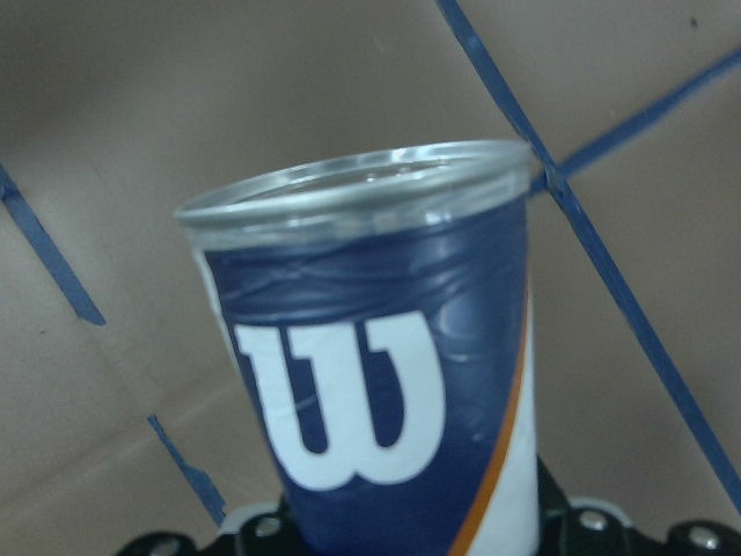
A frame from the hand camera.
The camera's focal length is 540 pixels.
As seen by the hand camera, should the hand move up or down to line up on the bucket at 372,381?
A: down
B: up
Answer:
B
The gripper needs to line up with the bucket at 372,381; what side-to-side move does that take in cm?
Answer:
left by 1.2cm
